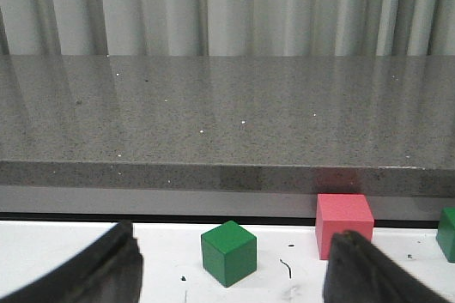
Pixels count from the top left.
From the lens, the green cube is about 46.6 cm away.
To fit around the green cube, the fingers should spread 6.4 cm.
